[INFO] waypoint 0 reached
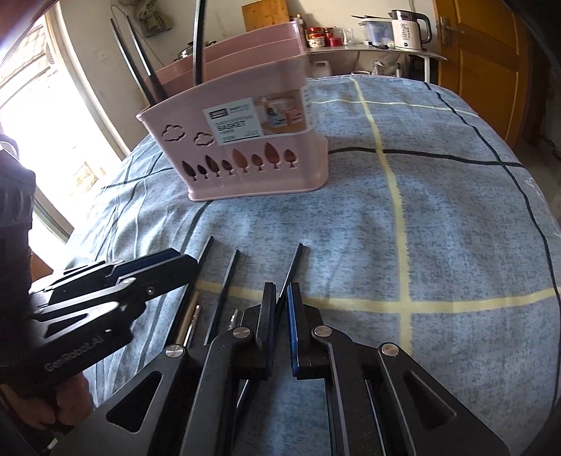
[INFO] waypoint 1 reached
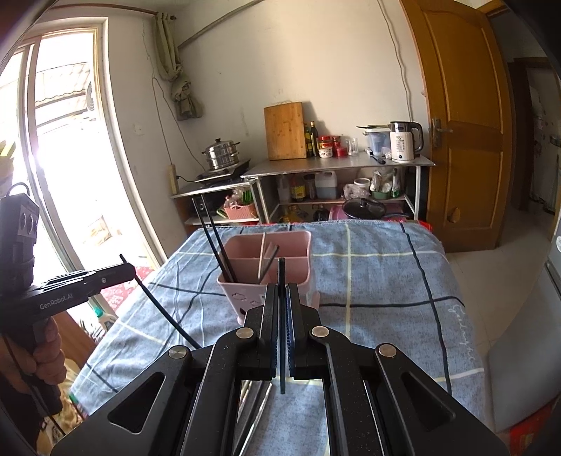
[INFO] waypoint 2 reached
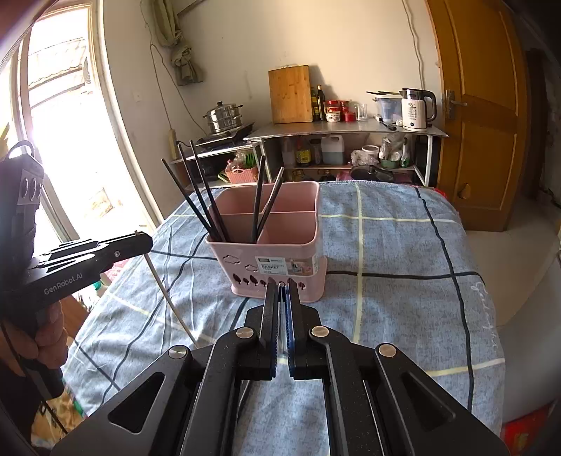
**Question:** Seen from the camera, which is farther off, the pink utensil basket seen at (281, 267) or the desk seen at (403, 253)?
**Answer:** desk

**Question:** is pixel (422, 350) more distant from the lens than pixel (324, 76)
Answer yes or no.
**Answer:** No

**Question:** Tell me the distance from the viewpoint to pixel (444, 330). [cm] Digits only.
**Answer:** 20.0

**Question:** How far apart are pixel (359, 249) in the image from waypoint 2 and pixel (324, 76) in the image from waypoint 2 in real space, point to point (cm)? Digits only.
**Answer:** 144.0

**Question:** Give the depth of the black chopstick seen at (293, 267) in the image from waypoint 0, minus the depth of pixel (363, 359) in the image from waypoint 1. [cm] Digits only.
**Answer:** 7.3

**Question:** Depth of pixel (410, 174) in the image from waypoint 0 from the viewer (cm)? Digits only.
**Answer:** 15.6

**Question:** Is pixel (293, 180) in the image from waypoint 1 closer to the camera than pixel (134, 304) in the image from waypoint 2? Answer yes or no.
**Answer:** No

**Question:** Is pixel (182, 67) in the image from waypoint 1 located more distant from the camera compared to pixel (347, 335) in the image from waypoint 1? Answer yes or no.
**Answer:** Yes

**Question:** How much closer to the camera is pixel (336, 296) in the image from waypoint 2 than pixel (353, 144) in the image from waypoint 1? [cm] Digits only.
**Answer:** 105.5

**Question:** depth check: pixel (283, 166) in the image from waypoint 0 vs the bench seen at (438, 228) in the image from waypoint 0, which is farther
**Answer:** pixel (283, 166) in the image from waypoint 0

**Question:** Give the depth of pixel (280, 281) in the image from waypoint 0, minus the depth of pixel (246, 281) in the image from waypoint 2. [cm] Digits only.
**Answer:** -18.3

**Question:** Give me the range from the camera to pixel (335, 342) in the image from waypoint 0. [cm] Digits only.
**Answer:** 7.1

